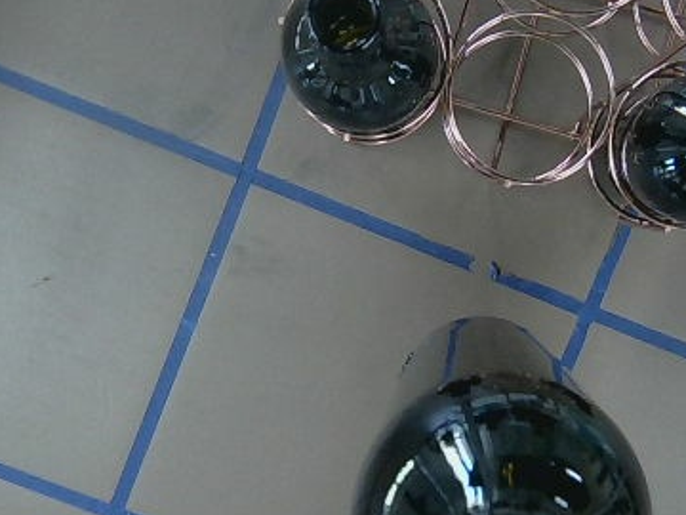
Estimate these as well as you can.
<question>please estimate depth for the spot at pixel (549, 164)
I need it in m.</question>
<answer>0.558 metres</answer>
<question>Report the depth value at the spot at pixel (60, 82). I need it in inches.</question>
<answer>22.9 inches</answer>
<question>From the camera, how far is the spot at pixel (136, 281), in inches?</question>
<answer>23.2 inches</answer>
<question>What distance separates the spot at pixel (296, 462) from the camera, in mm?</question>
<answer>589 millimetres</answer>
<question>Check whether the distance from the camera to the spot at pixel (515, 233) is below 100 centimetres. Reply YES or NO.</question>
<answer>YES</answer>
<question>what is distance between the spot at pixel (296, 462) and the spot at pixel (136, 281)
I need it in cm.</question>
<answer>15.7 centimetres</answer>
